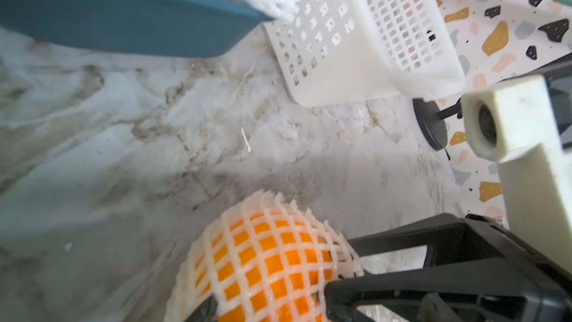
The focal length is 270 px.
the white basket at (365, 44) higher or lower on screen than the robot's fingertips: higher
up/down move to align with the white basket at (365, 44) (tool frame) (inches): up: 2.8
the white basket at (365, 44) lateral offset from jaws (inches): right: 1.0
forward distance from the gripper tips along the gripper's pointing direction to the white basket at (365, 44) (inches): 4.1
